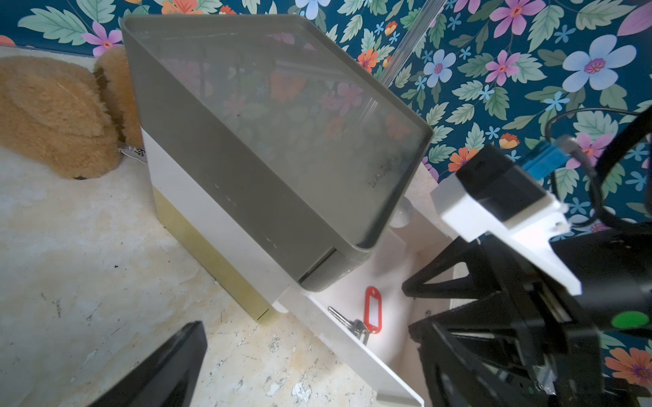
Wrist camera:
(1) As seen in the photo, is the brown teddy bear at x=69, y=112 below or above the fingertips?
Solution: Above.
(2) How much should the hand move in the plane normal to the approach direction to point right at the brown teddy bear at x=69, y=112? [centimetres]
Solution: Left 22.9cm, up 6.6cm.
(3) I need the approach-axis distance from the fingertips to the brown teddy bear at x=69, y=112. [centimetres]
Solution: 16.2cm.
